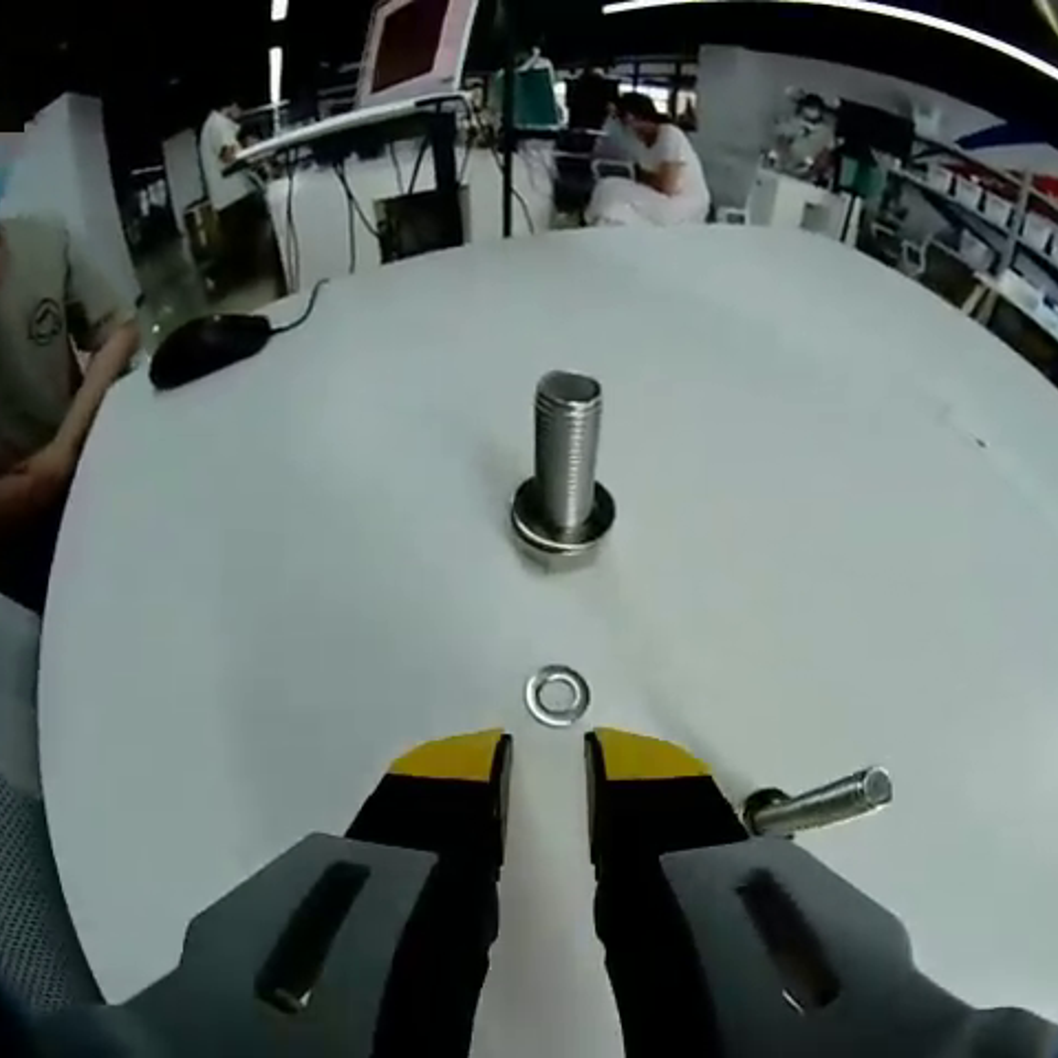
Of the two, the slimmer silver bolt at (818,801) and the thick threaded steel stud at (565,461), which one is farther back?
The thick threaded steel stud
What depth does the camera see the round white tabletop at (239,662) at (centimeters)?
Roughly 13.7 cm
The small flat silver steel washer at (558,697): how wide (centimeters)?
Roughly 2.0 cm
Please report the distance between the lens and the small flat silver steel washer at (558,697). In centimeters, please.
Roughly 13.3 cm
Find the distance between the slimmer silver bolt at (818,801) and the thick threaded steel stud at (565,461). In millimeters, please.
Roughly 110 mm
